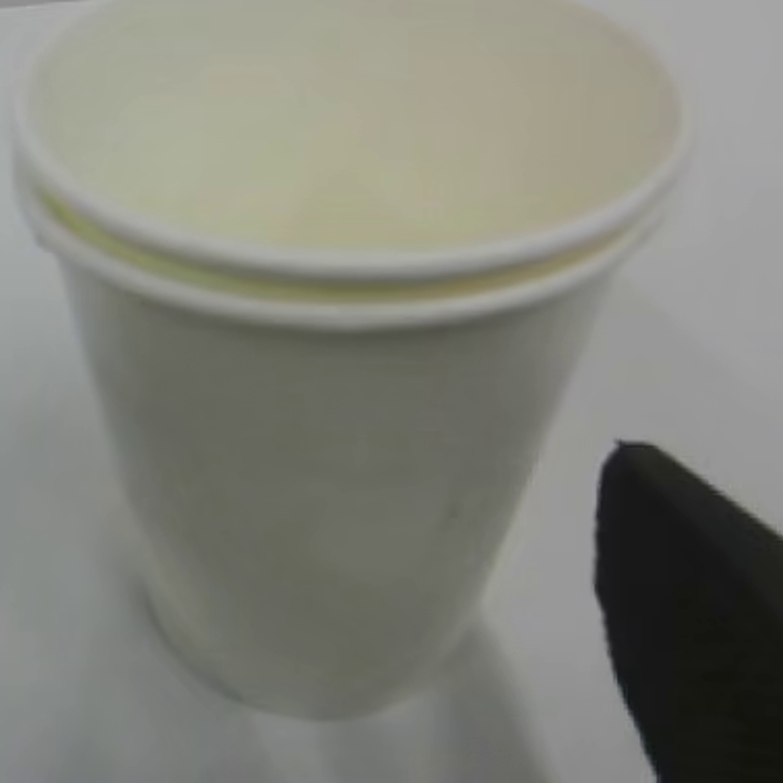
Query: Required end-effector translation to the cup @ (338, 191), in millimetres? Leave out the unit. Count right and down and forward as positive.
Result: (7, -27, 44)
